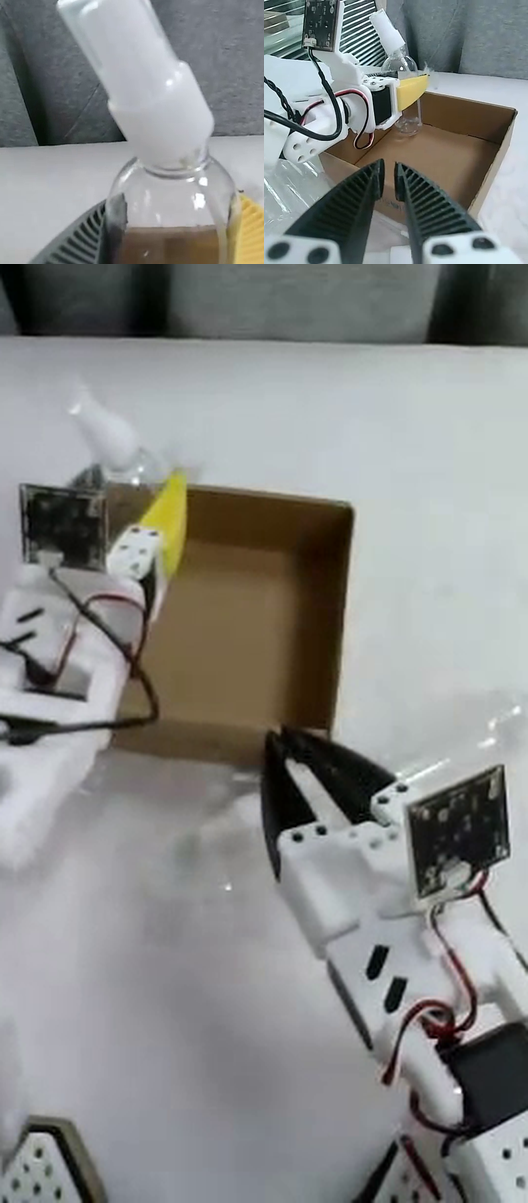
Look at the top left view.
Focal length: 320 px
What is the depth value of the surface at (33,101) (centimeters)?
The camera is 35 cm from the surface at (33,101).
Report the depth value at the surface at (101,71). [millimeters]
It's 83 mm away.
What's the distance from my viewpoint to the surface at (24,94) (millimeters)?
Estimated at 347 mm.
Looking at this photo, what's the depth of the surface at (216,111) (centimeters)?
Maybe 32 cm.
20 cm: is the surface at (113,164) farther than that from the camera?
yes
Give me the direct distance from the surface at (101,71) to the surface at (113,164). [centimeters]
About 23 cm.
